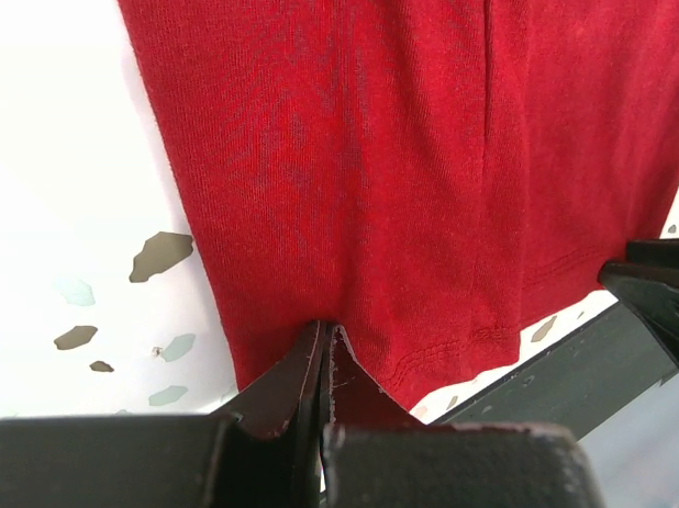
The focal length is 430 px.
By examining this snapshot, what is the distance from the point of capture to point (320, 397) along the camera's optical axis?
3.37 inches

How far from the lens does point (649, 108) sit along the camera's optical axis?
0.18 meters

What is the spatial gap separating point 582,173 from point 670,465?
473 millimetres

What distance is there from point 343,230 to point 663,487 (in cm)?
58.1

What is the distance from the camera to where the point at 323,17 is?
0.11 metres

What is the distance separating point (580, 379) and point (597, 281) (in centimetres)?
8.4

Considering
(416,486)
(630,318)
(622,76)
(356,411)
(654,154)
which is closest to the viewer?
(416,486)

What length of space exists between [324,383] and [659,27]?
0.603ft

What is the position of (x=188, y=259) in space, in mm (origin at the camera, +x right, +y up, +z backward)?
(-42, -2, -120)

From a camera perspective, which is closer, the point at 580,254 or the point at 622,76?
the point at 622,76

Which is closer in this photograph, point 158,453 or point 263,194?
point 158,453

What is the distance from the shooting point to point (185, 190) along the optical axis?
0.359 ft

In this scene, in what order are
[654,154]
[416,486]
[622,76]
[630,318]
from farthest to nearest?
[630,318] → [654,154] → [622,76] → [416,486]

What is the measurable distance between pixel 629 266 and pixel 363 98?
0.16m

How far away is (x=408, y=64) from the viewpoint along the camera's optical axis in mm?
120

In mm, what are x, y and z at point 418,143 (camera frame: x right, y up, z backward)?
(25, 35, -133)

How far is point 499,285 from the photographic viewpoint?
168mm

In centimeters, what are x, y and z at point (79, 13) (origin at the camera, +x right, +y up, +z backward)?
(-5.3, 4.9, -8.8)

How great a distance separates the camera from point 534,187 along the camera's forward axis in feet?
0.55

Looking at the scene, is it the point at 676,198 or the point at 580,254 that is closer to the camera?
the point at 580,254

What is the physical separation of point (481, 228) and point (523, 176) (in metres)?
0.02

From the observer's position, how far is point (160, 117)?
101 millimetres

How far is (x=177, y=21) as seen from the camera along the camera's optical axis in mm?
94
